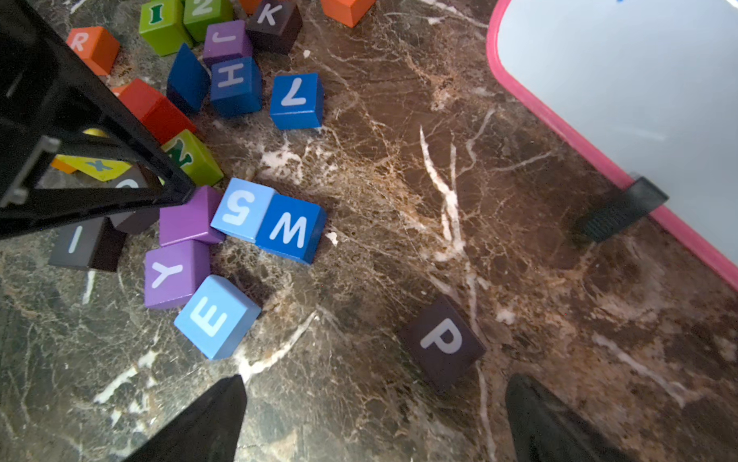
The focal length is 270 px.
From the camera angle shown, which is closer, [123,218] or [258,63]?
[123,218]

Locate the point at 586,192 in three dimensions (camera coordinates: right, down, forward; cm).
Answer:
(12.2, -2.0, 15.2)

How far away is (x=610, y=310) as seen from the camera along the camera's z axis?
133 mm

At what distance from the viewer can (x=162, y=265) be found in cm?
15.1

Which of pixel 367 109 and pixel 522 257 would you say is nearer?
pixel 522 257

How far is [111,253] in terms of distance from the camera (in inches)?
6.63

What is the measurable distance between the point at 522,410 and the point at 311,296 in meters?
0.108

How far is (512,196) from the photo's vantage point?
0.511 ft

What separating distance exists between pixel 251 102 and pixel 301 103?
0.041 metres

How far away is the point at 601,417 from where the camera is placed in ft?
0.397

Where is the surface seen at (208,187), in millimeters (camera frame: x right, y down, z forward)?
(-96, -24, 164)

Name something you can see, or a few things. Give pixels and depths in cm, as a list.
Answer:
- whiteboard (636, 94): 11.4 cm

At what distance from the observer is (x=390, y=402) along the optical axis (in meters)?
0.132

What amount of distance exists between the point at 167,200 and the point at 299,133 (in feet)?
0.282

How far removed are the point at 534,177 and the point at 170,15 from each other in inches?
10.83

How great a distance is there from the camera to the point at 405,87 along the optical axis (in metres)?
0.186

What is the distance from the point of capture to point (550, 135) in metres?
0.164

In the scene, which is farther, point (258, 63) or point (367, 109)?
point (258, 63)
